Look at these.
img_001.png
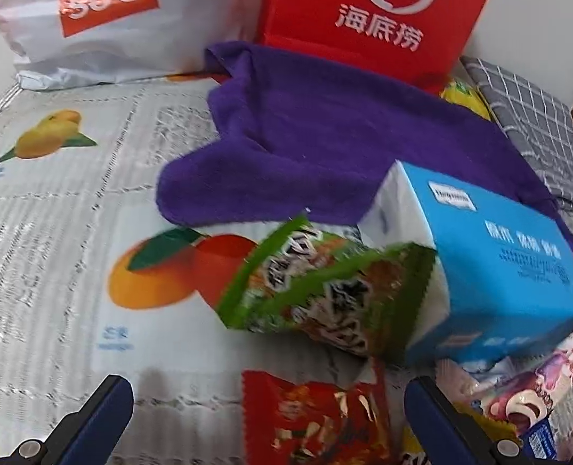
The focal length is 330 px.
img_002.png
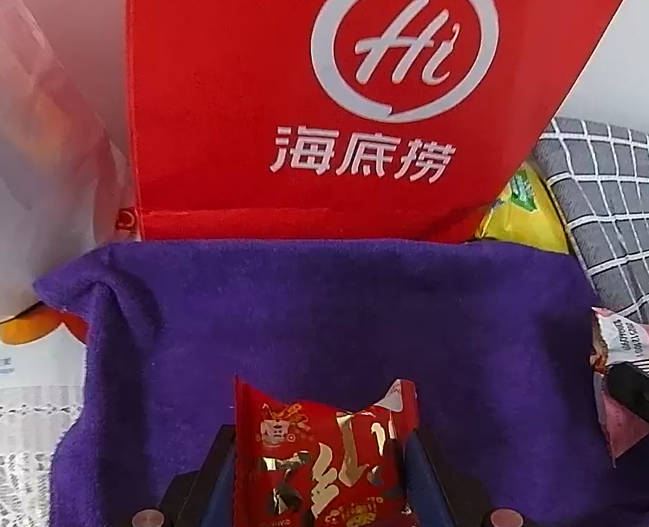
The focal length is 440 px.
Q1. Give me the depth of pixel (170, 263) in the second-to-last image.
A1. 15.3 cm

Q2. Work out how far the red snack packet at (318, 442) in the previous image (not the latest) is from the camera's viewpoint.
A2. 9.7 cm

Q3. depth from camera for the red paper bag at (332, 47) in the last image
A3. 16.2 cm

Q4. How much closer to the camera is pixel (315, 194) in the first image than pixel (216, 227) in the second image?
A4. 5.2 cm

